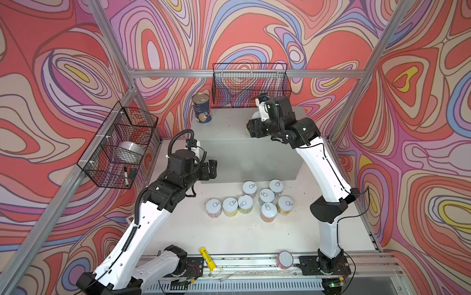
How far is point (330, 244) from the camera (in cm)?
61.0
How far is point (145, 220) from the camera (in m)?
0.42
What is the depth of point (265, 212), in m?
0.85
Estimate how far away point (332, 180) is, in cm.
48.4
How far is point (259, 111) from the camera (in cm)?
63.2
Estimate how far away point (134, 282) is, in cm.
44.0
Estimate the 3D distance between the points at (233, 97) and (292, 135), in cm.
66.0
